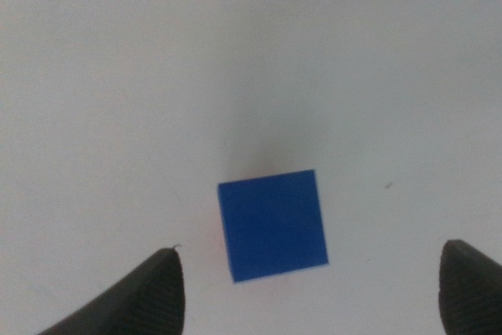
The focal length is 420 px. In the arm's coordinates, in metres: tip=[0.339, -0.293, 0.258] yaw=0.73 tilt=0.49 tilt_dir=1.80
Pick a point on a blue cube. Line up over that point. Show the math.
Blue cube: at (274, 224)
Spot straight below the gripper: (261, 242)
Error right in the image ~ 0.007 m
Error up in the image ~ 0.009 m
Image right, in the arm's axes = (cos(yaw), sin(yaw)) = (cos(0.73), sin(0.73)) = (0.745, 0.667)
Image up, in the arm's axes = (-sin(yaw), cos(yaw)) = (-0.667, 0.745)
Move = error right * image right + error up * image up = 0.007 * (0.745, 0.667) + 0.009 * (-0.667, 0.745) = (-0.001, 0.011) m
New position = tip + move = (0.339, -0.293) + (-0.001, 0.011) = (0.338, -0.282) m
Distance to move = sqrt((-0.001)**2 + 0.011**2) = 0.011 m
Lined up already (within 0.02 m)? 0.011 < 0.02, so yes
